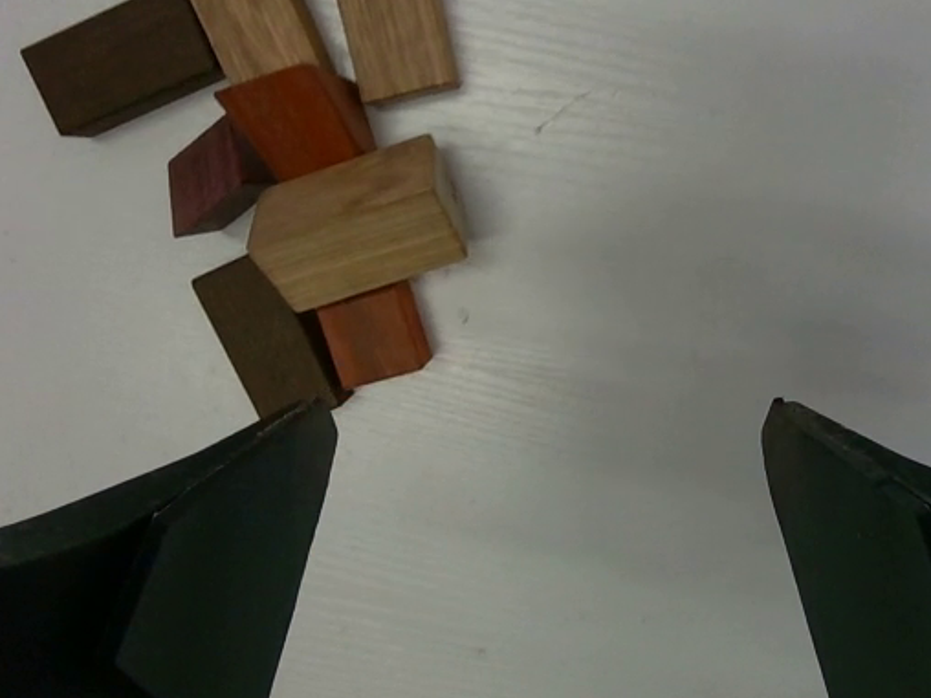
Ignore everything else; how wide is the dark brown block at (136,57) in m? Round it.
0.03 m wide.
